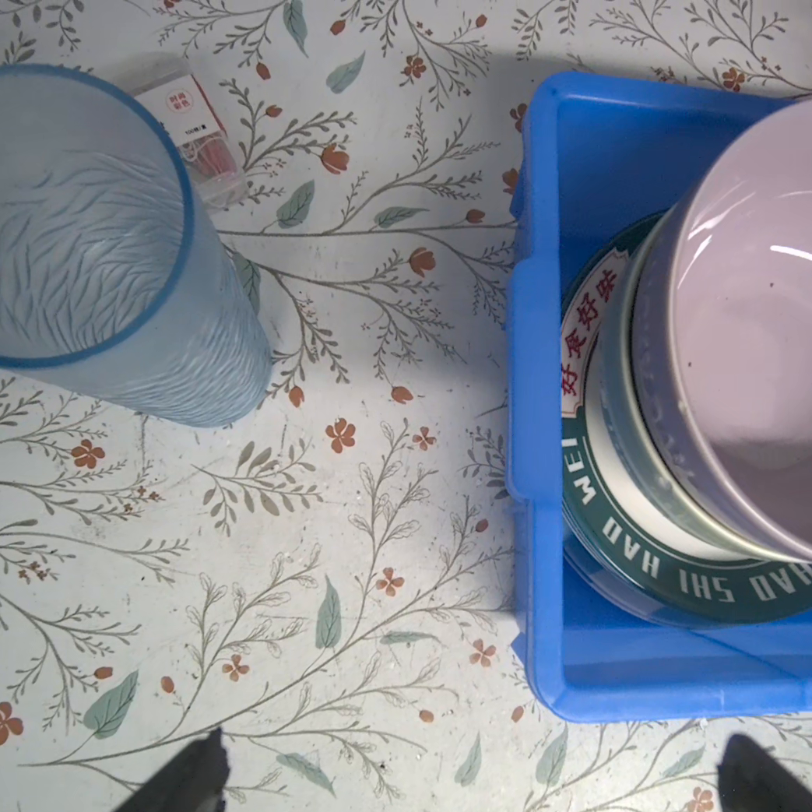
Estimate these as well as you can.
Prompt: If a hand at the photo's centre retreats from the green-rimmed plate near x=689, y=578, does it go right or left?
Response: Left.

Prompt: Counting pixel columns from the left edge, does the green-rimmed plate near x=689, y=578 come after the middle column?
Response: Yes.

